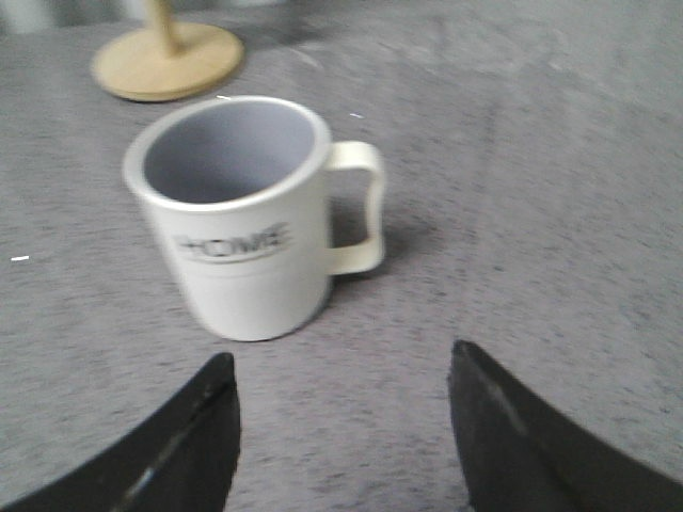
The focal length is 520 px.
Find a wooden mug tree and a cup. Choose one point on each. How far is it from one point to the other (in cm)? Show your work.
Wooden mug tree: at (167, 61), depth ≈ 46.1 cm
Cup: at (226, 175), depth ≈ 27.1 cm
Offset in the image plane ≈ 15.4 cm
Depth offset = 46.1 − 27.1 = 19.0 cm
Distance = √(offset in the image plane² + depth offset²) = √(15.4² + 19.0²) = 24.5 cm
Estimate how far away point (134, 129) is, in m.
0.412
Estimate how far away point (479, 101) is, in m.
0.409
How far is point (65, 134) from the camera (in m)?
0.412
